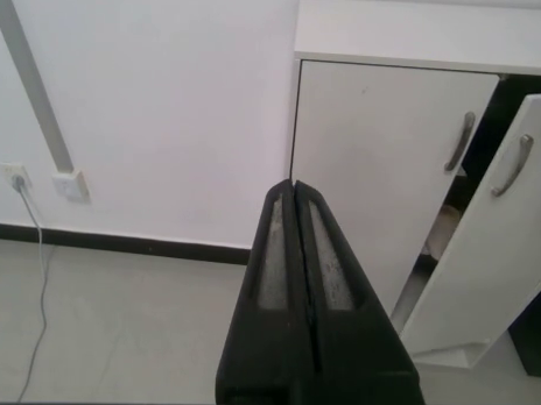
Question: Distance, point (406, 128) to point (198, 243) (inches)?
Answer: about 28.6 inches

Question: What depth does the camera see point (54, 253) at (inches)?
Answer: about 43.6 inches

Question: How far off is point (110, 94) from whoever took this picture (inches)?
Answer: about 31.6 inches

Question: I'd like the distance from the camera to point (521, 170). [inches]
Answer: about 20.7 inches

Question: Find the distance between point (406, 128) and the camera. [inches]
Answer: about 19.7 inches

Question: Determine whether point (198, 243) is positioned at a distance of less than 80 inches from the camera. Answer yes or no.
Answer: yes

